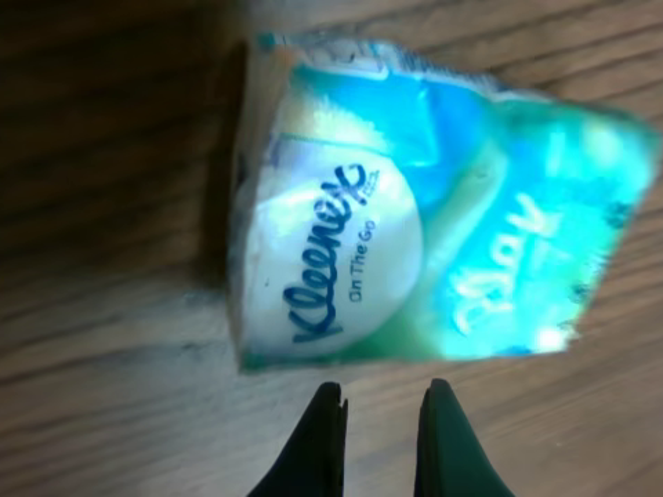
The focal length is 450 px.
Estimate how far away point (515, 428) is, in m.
0.17
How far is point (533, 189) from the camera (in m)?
0.08
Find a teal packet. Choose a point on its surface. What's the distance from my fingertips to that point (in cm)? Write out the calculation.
Where the fingertips would meet: pixel (355, 408), depth ≈ 9.5 cm
Teal packet: pixel (442, 188), depth ≈ 7.2 cm
Ahead = object depth - fingertip depth = 7.2 - 9.5 = -2.3 cm
Right of the fingertips ≈ 1.4 cm
Down from the fingertips ≈ -4.3 cm
Straight-line distance = sqrt(ahead^2 + right^2 + down^2) = sqrt((-2.3)^2 + 1.4^2 + (-4.3)^2) = 5.1 cm
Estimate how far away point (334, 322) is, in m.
0.07
